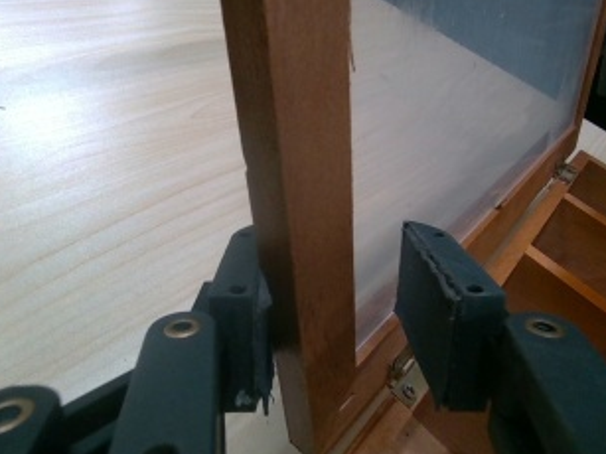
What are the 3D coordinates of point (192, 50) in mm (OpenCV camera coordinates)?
(-83, -132, 318)

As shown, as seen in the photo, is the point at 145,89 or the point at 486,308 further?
the point at 145,89

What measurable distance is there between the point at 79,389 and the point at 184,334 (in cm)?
10.1

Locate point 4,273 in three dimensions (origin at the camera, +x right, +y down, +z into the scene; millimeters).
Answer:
(-114, 18, 160)

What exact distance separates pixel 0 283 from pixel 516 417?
0.567 ft

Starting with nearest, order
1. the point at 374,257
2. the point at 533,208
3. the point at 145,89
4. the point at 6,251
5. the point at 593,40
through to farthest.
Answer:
the point at 374,257
the point at 6,251
the point at 533,208
the point at 593,40
the point at 145,89

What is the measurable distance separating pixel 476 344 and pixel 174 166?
19.1cm

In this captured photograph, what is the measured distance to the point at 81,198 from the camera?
19.5cm

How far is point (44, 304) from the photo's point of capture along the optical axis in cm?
15.6

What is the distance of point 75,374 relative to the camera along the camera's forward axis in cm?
14.3

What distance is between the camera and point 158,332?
6.6 cm

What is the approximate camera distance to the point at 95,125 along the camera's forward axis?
9.09 inches

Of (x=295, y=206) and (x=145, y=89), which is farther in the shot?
(x=145, y=89)

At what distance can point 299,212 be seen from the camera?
0.221ft

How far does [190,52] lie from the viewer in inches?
12.43

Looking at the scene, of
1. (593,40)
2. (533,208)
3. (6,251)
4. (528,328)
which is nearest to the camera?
(528,328)

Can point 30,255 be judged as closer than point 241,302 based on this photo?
No

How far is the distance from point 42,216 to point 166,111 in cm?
10.4

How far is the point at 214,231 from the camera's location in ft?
0.67

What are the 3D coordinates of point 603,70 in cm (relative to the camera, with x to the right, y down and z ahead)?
(14.2, -7.4, 20.4)

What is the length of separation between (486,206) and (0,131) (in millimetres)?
231

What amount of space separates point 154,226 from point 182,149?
0.199ft

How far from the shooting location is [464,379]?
2.81 inches
